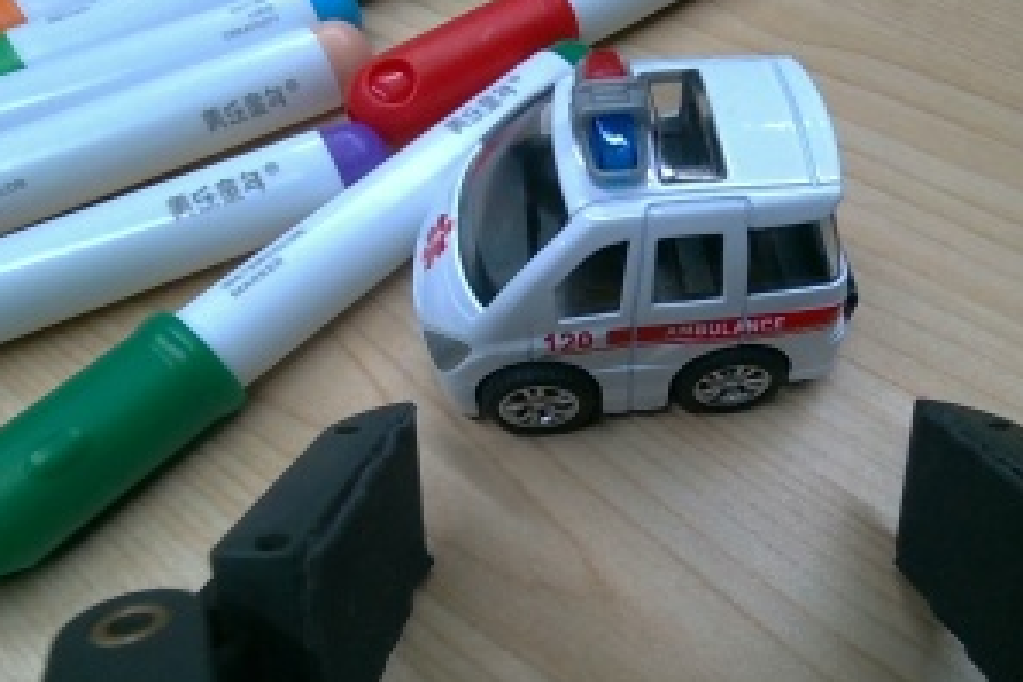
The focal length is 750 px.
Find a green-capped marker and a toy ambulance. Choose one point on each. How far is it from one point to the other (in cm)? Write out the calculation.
Green-capped marker: at (60, 456), depth ≈ 9.8 cm
Toy ambulance: at (645, 242), depth ≈ 8.9 cm
Difference in the image plane ≈ 8.1 cm
Depth difference = 9.8 − 8.9 = 0.9 cm
Straight-line distance = √(difference in the image plane² + depth difference²) = √(8.1² + 0.9²) = 8.1 cm
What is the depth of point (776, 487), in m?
0.110
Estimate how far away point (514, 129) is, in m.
0.102
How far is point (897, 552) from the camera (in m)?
0.103
